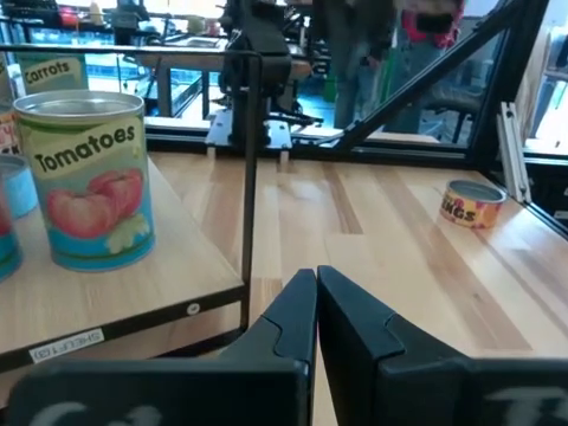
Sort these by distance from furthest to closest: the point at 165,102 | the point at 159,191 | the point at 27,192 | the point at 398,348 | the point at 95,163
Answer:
the point at 165,102, the point at 159,191, the point at 27,192, the point at 95,163, the point at 398,348

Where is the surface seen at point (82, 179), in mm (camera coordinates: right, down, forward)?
(-111, -19, 209)

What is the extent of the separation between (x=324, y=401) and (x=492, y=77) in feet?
1.68

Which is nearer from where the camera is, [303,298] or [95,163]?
[303,298]

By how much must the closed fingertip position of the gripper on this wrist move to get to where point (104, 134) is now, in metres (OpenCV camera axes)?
(-0.105, -0.063, 0.096)

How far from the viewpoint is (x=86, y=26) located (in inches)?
125.93

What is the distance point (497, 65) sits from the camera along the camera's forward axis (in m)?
0.53

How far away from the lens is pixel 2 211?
0.721ft

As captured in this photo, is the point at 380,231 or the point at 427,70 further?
the point at 427,70

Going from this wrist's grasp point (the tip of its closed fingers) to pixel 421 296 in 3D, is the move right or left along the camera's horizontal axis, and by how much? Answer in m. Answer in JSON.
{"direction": "right", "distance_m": 0.105}

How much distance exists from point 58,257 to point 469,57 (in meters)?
0.54

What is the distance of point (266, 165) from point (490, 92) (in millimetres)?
334

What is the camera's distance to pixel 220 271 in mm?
251

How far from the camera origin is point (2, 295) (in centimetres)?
21.2

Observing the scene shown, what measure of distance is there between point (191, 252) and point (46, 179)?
0.326 ft

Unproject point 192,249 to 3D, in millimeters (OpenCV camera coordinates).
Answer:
(-65, 26, 270)

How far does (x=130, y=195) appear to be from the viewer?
22.9cm

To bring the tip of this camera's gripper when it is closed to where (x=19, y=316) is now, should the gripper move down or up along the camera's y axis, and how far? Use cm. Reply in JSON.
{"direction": "down", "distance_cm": 3.5}

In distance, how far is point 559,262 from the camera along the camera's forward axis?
0.38 m

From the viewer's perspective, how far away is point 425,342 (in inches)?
2.51

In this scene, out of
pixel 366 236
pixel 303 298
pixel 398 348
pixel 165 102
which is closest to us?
pixel 398 348

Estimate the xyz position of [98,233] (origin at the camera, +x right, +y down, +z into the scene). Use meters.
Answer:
(-0.111, 0.012, 0.227)

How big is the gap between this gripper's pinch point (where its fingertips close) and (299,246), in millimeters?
259

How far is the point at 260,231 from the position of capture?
1.270 ft

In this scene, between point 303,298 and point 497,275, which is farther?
point 497,275

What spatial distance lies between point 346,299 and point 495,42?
591 mm

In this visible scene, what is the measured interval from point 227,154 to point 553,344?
44.2 centimetres
